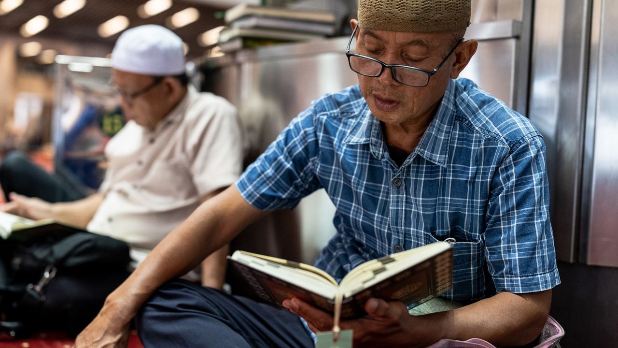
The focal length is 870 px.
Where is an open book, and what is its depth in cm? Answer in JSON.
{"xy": [357, 284], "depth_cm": 115.8}
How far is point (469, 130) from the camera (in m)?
1.418
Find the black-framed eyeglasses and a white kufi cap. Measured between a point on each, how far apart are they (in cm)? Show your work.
Black-framed eyeglasses: at (396, 70), depth ~ 134.8 cm
White kufi cap: at (149, 51), depth ~ 214.9 cm
Gap across the image ~ 55.1 cm
Depth gap = 214.9 - 134.8 = 80.1 cm
Distance = sqrt(gap across the image**2 + depth gap**2) = sqrt(55.1**2 + 80.1**2) = 97.2 cm
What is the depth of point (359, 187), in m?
1.516
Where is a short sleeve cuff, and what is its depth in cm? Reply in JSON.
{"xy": [527, 282], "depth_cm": 132.2}
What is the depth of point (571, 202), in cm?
166.2
